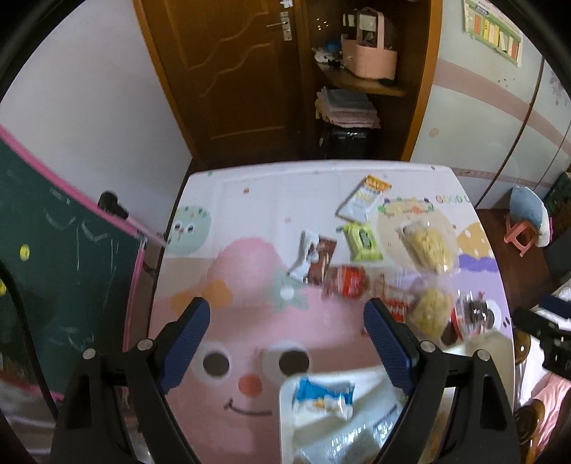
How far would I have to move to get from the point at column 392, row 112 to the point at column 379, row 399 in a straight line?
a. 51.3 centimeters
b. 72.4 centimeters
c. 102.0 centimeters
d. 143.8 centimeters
c

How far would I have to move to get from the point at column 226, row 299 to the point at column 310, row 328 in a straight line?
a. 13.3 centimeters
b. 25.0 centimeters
a

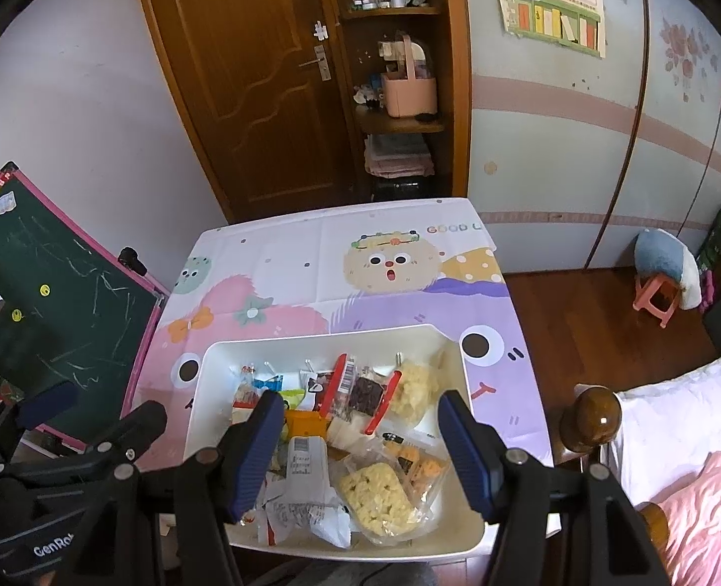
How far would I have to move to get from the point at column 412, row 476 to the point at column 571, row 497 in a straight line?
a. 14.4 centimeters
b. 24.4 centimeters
b

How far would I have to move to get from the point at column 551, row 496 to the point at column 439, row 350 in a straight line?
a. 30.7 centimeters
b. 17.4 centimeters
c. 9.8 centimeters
a

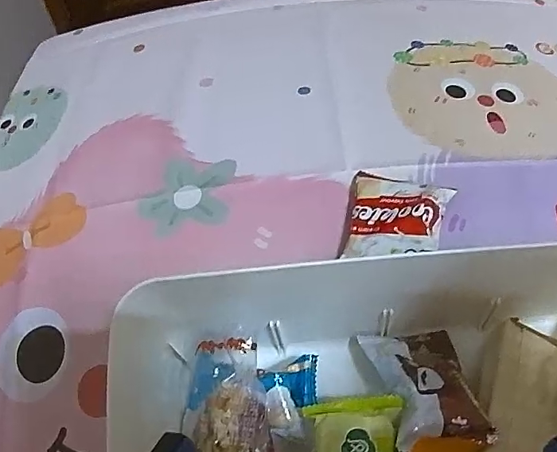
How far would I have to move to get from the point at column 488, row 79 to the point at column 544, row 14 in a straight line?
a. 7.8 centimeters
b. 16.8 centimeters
b

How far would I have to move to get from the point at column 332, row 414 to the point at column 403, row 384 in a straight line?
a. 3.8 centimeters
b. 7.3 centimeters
a

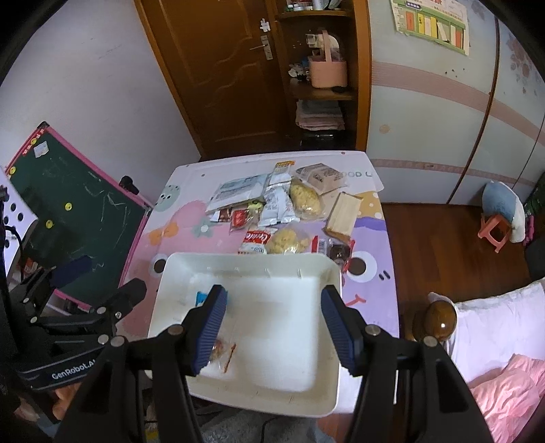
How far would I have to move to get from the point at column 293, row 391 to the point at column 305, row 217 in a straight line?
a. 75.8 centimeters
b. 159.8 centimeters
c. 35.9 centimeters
c

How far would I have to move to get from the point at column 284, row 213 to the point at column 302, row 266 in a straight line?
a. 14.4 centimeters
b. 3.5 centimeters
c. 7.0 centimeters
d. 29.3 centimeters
a

